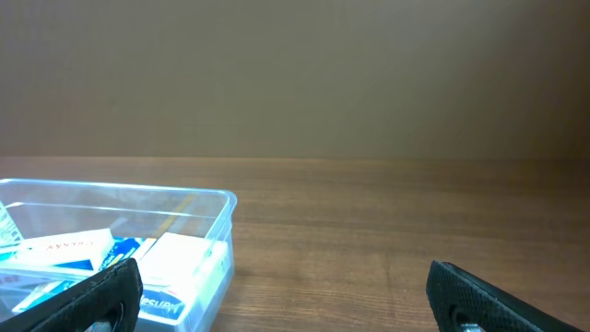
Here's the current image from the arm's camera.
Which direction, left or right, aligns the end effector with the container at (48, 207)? Looks like left.
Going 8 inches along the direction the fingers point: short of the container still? Yes.
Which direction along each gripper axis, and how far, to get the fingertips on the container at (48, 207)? Go 12.2 inches left, 5.3 inches down and 9.6 inches forward.
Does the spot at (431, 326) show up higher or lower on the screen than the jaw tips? In the picture, the spot at (431, 326) appears lower than the jaw tips.
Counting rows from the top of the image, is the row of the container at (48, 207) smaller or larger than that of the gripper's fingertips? The row number is smaller for the container at (48, 207).
